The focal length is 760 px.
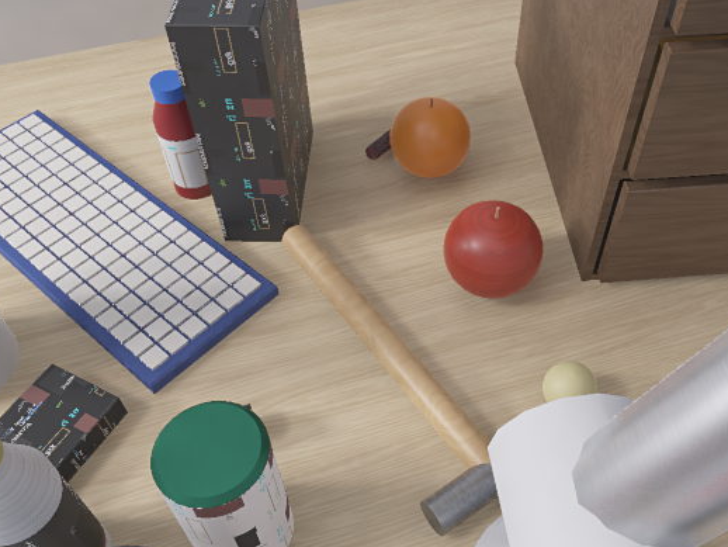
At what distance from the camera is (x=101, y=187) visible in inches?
28.74

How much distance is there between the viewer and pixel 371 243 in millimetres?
688

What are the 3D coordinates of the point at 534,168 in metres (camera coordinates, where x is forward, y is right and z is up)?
(0.743, 0.167, 0.103)

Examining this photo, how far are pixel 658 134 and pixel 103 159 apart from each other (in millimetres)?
512

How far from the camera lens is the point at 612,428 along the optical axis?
336mm

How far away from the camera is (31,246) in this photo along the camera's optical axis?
681mm

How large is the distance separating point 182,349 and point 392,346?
0.17 meters

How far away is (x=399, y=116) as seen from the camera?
27.89 inches

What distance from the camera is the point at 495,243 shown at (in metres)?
0.59

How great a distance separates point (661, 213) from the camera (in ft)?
1.88

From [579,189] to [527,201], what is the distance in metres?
0.08

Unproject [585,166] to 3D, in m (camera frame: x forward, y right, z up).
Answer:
(0.616, 0.180, 0.087)

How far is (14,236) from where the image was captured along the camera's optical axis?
2.263 feet
